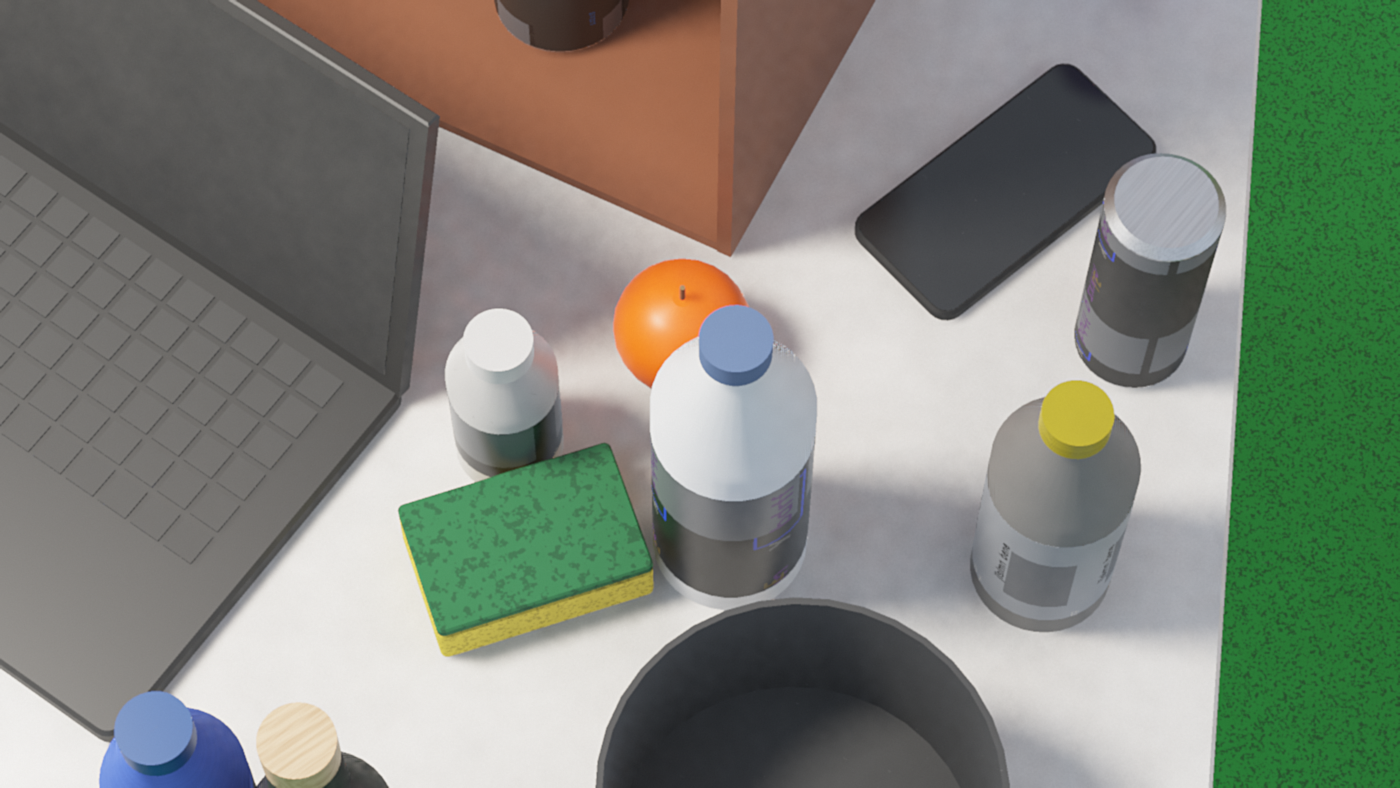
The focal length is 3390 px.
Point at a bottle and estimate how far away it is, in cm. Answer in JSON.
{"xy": [732, 462], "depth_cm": 138.9}
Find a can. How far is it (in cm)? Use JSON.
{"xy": [1148, 269], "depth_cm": 146.2}
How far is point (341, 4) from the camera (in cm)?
165.0
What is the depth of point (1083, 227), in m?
1.607
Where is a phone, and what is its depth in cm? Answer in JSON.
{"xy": [1002, 191], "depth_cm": 160.6}
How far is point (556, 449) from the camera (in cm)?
153.6
